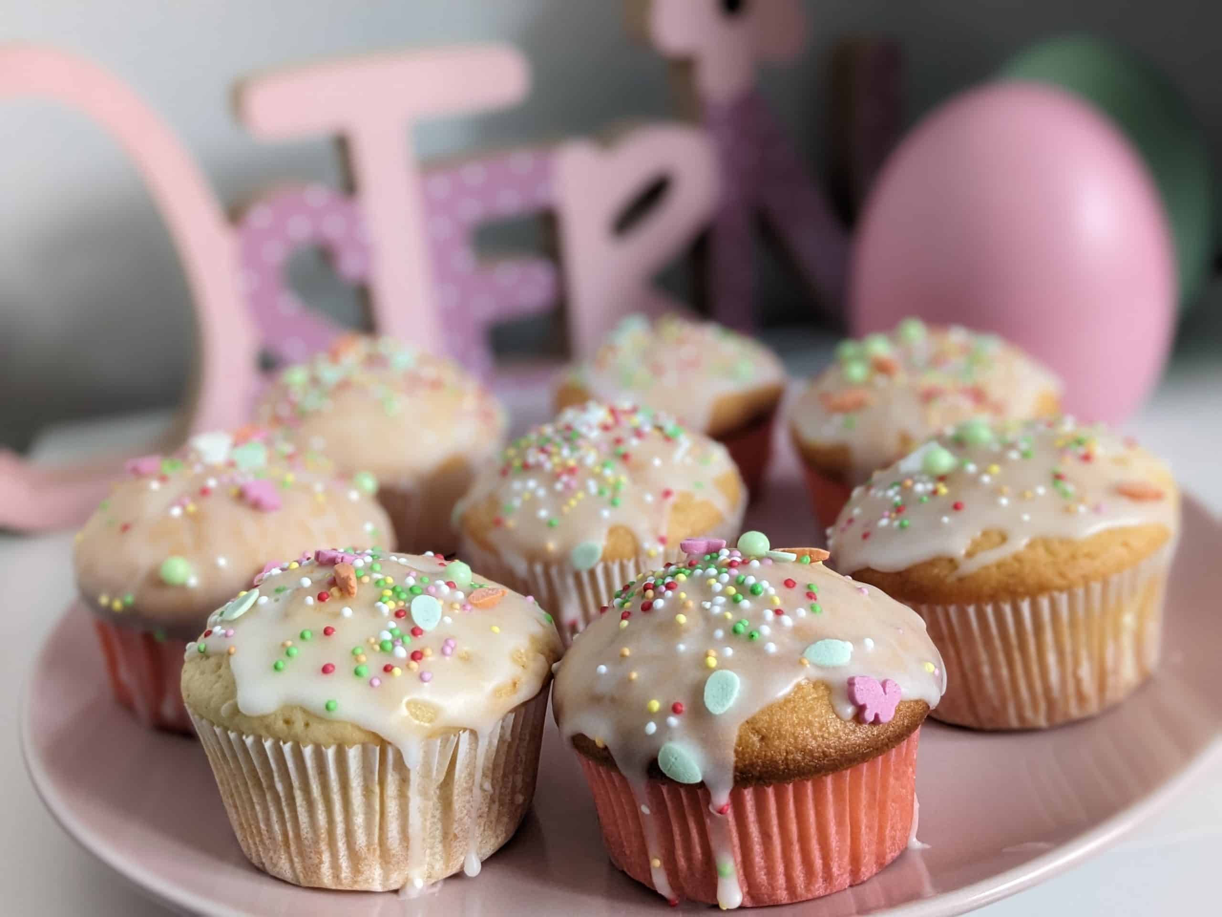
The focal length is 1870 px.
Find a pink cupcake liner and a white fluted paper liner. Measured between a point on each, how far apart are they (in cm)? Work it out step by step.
Pink cupcake liner: at (762, 829), depth ≈ 33.6 cm
White fluted paper liner: at (378, 801), depth ≈ 35.1 cm
Gap in the image plane ≈ 7.1 cm
Depth gap = 35.1 − 33.6 = 1.5 cm
Straight-line distance = √(gap in the image plane² + depth gap²) = √(7.1² + 1.5²) = 7.3 cm
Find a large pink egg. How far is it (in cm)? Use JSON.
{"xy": [1026, 240], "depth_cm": 53.8}
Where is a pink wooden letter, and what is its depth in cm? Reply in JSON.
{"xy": [387, 148], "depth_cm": 58.2}
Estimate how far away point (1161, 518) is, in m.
0.39
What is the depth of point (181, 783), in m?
0.39
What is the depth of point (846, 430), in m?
0.47
